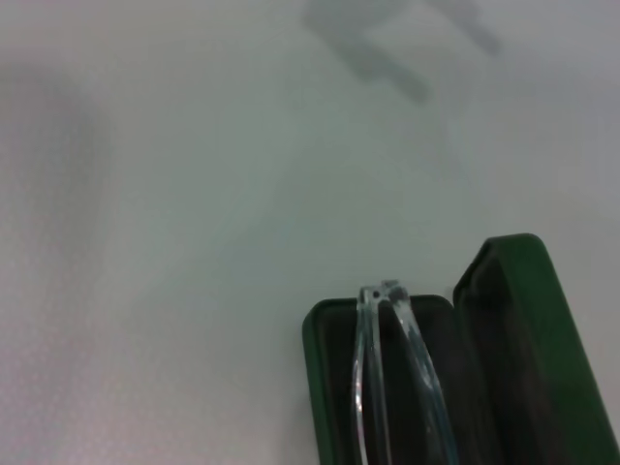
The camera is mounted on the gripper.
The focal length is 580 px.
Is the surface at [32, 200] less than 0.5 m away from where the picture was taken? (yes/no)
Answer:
Yes
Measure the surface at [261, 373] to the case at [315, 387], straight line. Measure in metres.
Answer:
Looks like 0.021 m.
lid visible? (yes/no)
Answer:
Yes
